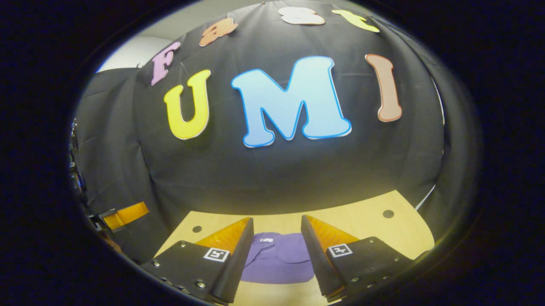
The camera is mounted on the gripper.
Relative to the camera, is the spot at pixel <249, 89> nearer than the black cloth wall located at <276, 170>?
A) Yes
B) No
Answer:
A
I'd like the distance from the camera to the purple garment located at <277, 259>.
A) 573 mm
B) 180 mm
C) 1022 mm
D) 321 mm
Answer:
D
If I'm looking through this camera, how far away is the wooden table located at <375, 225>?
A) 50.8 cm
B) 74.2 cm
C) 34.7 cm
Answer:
C
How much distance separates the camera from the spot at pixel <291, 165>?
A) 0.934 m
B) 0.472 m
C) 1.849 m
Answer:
B
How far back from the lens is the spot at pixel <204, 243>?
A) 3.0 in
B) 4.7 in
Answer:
A
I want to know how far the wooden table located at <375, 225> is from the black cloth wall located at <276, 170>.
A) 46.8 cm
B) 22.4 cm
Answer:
A
